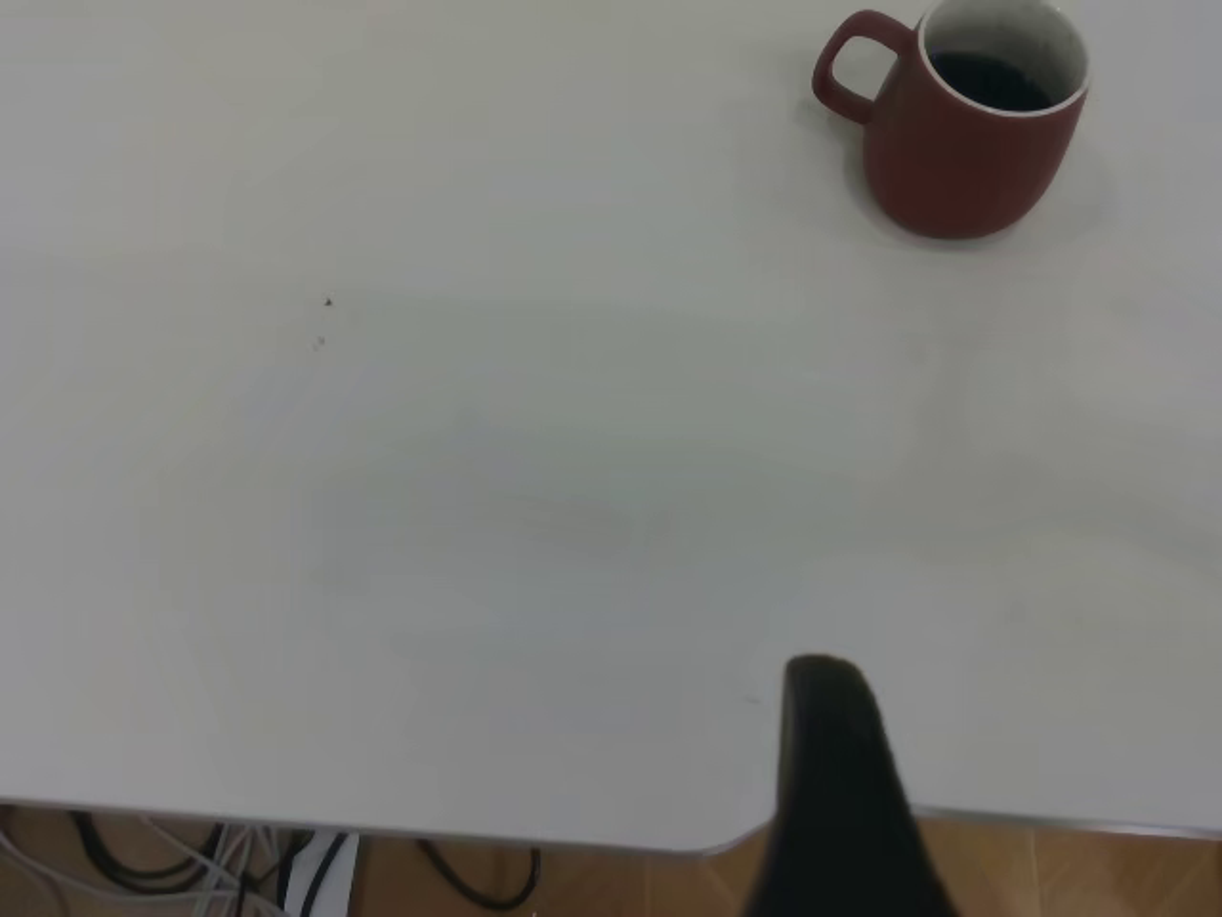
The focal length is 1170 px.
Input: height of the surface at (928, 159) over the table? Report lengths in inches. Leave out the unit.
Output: 1.9
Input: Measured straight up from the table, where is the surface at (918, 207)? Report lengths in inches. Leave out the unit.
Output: 0.8
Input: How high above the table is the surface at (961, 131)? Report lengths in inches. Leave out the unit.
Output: 2.9
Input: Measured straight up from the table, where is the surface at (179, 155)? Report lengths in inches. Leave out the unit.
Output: 0.0
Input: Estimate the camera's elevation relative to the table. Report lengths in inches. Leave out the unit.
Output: 18.4
